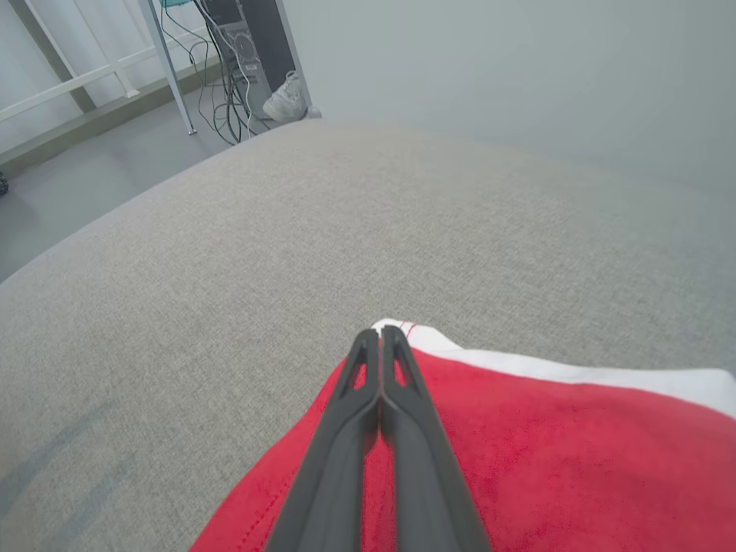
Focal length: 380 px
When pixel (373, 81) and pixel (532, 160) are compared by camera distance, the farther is pixel (373, 81).
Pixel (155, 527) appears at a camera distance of 15.6 cm.
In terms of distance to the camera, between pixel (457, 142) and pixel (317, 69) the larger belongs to pixel (317, 69).
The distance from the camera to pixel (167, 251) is 30.7 cm.
